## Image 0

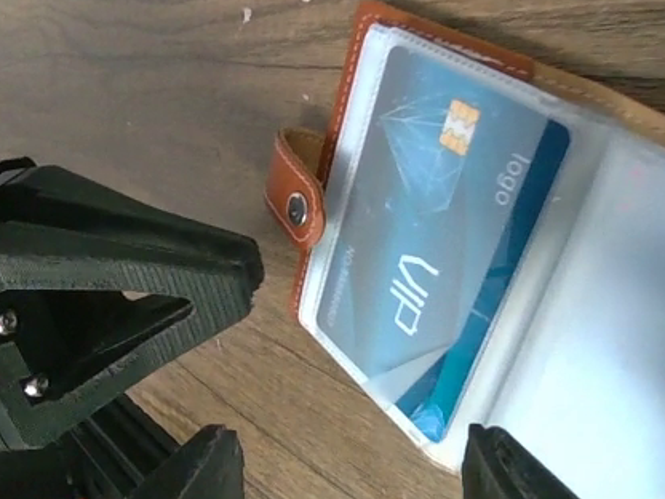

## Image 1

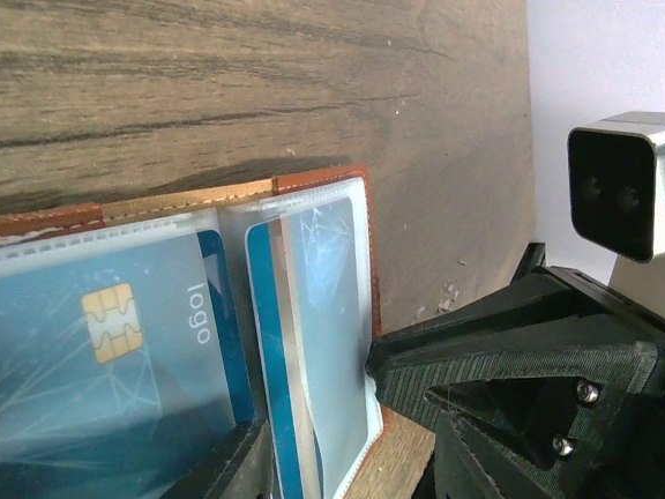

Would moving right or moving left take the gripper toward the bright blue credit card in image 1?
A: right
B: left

B

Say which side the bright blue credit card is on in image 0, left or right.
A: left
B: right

B

